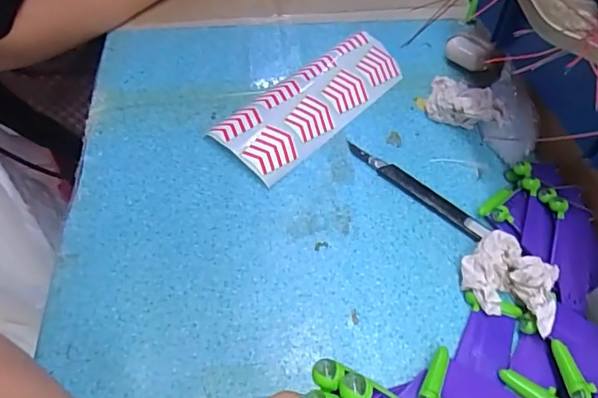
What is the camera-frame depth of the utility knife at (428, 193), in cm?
44.6
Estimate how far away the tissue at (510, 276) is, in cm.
37.9
